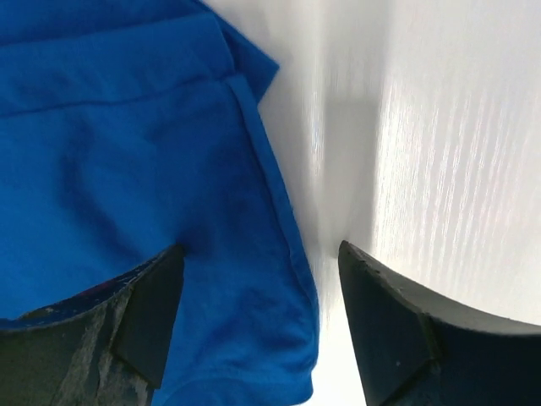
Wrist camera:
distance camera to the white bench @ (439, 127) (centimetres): 12.7
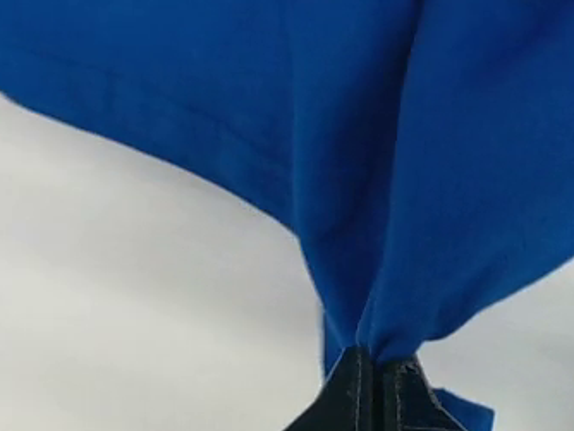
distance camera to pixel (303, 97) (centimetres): 23.3
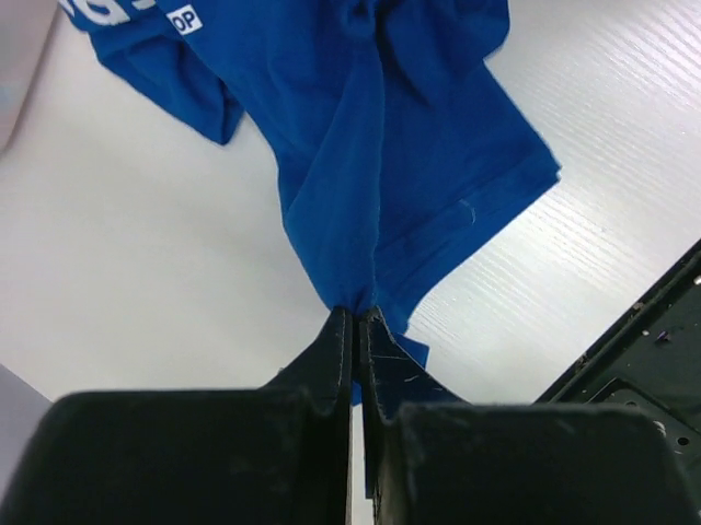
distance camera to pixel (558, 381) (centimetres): 30.0
